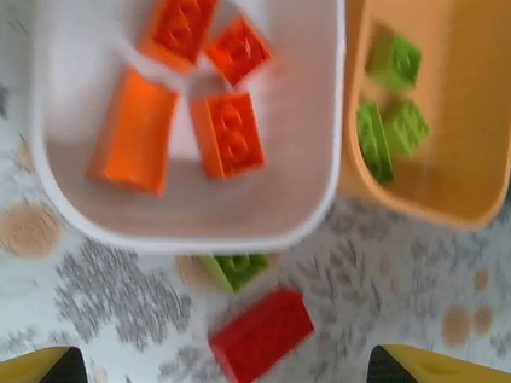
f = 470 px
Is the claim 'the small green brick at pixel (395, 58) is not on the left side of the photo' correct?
Yes.
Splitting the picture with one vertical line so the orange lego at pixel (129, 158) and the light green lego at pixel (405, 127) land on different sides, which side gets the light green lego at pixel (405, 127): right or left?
Right.
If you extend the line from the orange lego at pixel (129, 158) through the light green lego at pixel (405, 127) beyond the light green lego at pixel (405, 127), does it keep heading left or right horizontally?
Right.
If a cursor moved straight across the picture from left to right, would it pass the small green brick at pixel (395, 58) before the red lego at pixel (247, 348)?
No.
